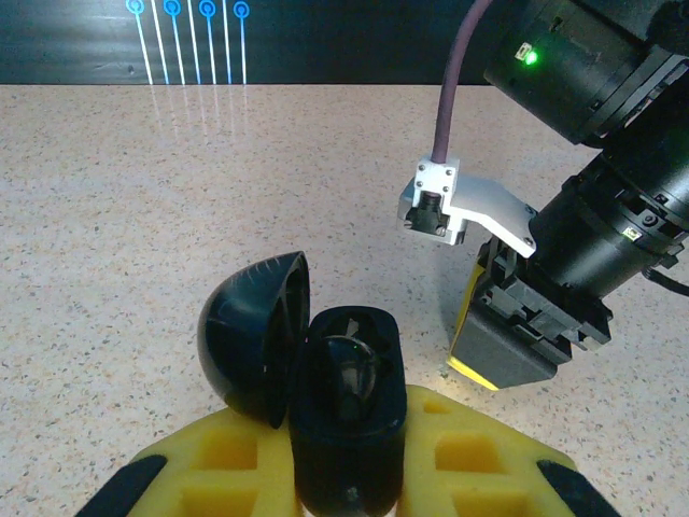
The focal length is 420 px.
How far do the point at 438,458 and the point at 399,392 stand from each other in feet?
0.04

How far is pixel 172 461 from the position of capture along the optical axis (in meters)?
0.06

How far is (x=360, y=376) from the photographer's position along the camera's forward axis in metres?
0.07

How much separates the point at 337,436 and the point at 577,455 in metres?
0.27

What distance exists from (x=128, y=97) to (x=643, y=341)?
1.857ft

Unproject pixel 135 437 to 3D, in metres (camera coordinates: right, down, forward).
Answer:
(-0.119, 0.103, 0.237)

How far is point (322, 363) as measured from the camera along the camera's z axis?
7.0cm

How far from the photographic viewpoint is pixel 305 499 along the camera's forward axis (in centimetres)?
6.9

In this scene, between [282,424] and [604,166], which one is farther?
[604,166]

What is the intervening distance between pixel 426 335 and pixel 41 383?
0.826 feet

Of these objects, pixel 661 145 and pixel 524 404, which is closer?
pixel 661 145

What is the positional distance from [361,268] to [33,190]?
291 mm

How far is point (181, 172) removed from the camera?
0.40m

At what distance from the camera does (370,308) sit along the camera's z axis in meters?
0.10

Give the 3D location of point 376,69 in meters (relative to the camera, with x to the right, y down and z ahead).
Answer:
(0.043, -0.254, 0.564)

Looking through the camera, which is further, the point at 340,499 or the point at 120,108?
the point at 120,108

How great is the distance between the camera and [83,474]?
0.727ft

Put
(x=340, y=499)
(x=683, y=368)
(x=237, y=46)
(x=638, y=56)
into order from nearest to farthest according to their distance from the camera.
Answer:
(x=340, y=499)
(x=638, y=56)
(x=683, y=368)
(x=237, y=46)

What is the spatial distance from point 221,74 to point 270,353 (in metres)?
0.53

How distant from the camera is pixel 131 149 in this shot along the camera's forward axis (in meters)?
0.41

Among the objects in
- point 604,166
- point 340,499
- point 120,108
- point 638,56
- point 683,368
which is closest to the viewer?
point 340,499

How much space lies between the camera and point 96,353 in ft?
0.88

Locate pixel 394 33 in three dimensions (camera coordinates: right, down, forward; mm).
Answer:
(64, -288, 536)
